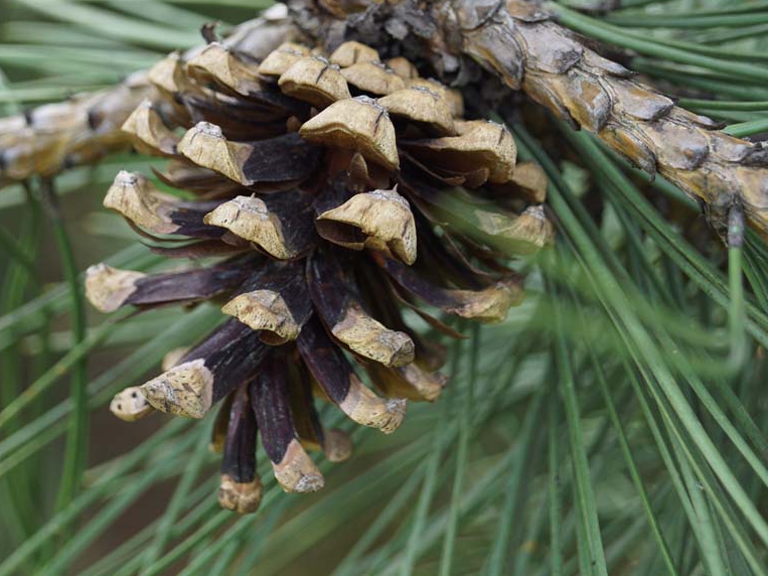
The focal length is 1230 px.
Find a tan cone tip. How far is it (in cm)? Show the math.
Position in the image: (377, 223)
Opposite edges: (325, 210), (416, 238)
Apparent size = sqrt((416 - 325)^2 + (238 - 210)^2) = 95 px
Real size ≈ 1.2 cm
Distance from the camera = focal length * real size / apparent size = 1230 * 1.2 / 95 = 15.5 cm
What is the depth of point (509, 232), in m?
0.166
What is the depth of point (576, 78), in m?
0.169
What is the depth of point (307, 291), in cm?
17.3
